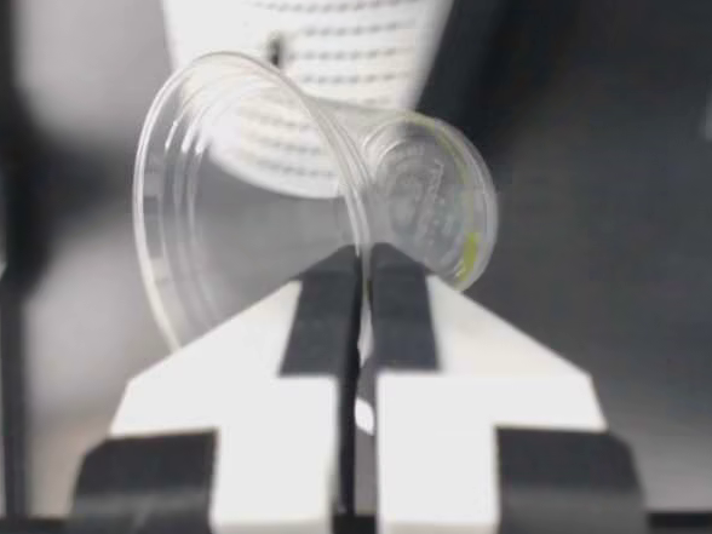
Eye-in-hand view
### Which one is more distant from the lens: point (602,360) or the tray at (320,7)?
the tray at (320,7)

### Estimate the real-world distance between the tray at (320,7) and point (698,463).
20.4 cm

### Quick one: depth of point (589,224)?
24.9 cm

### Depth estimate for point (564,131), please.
25.2 cm

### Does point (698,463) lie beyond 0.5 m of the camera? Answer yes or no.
no

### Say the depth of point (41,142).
59.1 cm

